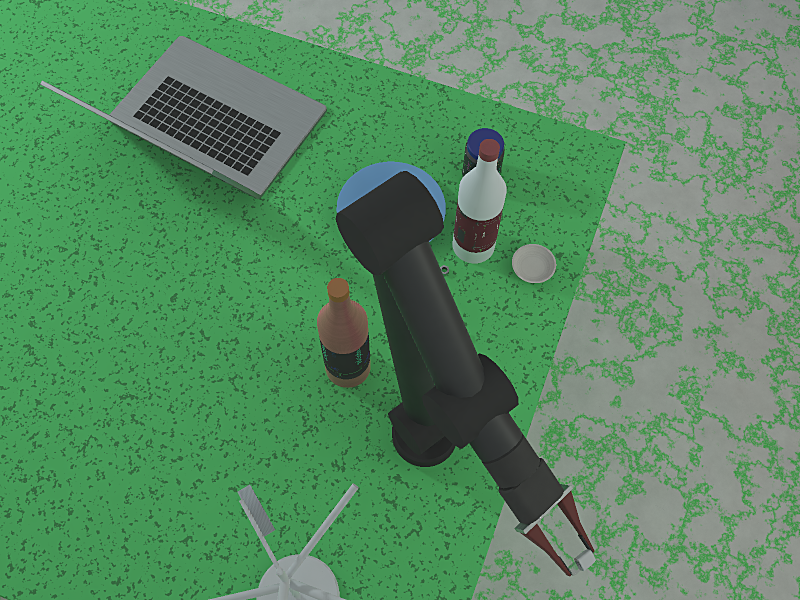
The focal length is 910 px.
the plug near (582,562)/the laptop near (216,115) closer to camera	the plug
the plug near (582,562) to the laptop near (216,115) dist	1.07m
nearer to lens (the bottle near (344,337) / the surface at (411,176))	the surface at (411,176)
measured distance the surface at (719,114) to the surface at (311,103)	1.40m
